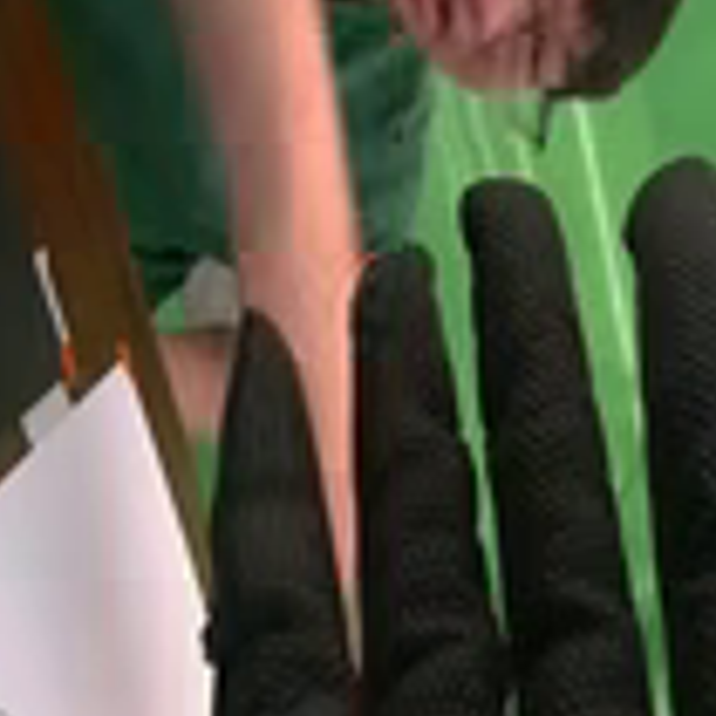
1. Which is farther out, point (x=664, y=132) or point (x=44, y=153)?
point (x=664, y=132)
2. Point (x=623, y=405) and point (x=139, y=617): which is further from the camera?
point (x=623, y=405)
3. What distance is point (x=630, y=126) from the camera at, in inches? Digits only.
56.5
